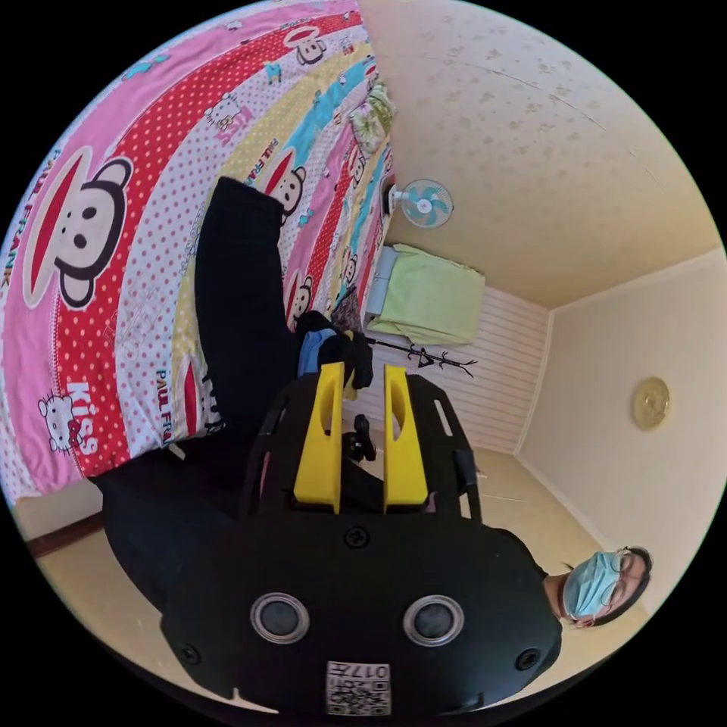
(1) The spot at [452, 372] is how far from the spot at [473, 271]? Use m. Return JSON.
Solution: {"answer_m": 1.20}
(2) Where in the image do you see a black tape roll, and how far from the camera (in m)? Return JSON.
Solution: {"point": null, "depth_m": null}
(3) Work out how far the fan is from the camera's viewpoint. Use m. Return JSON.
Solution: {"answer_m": 1.03}
